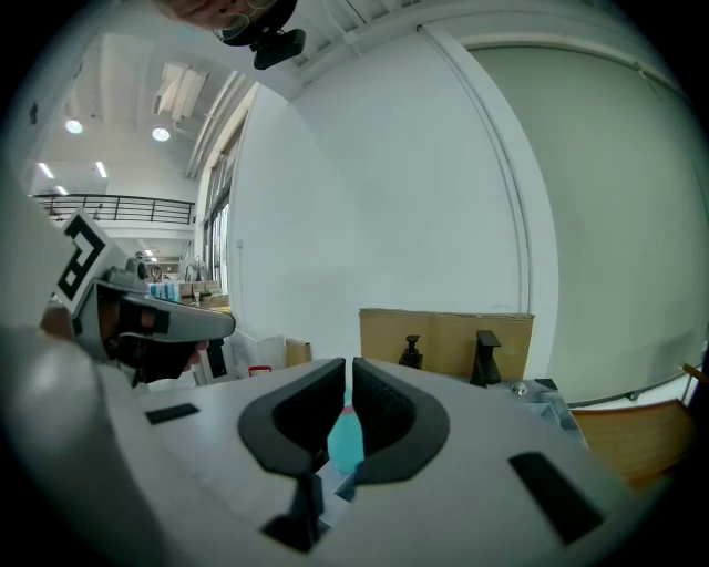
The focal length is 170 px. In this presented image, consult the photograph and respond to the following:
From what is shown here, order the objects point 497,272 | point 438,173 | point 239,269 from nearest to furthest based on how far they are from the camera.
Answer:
point 497,272 < point 438,173 < point 239,269

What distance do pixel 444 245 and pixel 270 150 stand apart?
5.026 ft

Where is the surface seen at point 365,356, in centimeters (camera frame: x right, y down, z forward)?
(4.4, 32.9, 68.7)

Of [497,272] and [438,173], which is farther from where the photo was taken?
[438,173]

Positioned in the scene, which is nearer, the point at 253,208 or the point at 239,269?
the point at 253,208

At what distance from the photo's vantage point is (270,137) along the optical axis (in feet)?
3.708

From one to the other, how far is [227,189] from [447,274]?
3.729 m

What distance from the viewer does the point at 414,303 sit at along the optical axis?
574 millimetres

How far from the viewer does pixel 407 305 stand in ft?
1.936

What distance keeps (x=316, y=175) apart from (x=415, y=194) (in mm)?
570

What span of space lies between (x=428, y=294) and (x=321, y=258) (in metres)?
0.517

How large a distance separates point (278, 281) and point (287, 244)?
0.857ft

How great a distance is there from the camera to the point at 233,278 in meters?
1.616

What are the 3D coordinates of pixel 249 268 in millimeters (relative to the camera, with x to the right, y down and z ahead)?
(-917, -101, 1323)

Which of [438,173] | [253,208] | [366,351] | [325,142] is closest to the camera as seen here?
[438,173]

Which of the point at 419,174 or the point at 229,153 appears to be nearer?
the point at 419,174

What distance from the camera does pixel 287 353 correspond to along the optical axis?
0.987 m

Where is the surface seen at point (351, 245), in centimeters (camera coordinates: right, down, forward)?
(-1.3, -15.0, 71.1)

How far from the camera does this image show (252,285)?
4.313 ft

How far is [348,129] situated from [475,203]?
71.9 centimetres

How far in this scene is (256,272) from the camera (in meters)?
1.247

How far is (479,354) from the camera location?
36.5cm

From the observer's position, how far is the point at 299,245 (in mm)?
905
